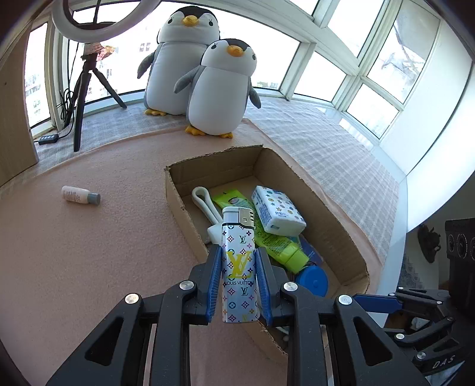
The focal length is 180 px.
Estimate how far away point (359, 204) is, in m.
0.403
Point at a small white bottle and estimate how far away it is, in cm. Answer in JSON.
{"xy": [81, 193], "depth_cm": 18.8}
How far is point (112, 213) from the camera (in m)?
0.207
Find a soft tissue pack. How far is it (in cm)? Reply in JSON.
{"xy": [279, 216], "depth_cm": 20.9}
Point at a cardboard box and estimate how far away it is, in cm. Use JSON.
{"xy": [241, 169], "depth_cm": 29.5}
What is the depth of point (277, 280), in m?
0.084
